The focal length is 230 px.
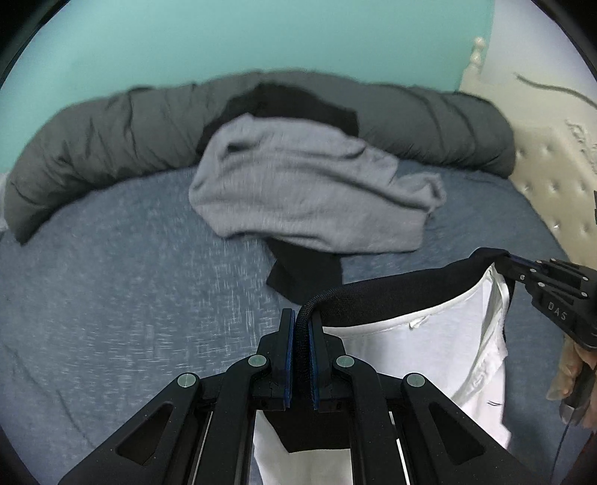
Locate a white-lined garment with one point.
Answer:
(429, 354)

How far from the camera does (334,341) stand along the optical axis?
0.096 meters

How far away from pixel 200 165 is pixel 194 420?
417 millimetres

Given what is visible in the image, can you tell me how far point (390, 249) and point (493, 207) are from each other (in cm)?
47.1

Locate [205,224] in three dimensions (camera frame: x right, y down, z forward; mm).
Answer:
(-160, -48, 366)

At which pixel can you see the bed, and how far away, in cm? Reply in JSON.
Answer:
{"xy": [112, 299], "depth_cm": 26.0}

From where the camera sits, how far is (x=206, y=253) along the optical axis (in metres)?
0.333

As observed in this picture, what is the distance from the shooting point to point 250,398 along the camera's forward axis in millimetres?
62

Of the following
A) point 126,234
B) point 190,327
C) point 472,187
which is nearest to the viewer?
point 190,327

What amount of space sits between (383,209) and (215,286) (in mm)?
279

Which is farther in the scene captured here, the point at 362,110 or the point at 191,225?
the point at 362,110

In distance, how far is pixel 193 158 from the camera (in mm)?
431

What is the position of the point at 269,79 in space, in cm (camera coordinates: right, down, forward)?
(-8.0, -45.8, 47.5)

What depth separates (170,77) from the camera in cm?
49.7

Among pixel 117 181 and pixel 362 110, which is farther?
pixel 362 110

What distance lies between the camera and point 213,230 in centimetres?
35.4

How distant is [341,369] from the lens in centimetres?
7.4

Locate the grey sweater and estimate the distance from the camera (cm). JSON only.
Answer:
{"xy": [306, 187], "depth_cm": 33.9}

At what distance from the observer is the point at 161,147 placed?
0.394 meters

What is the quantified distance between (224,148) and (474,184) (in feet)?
2.358
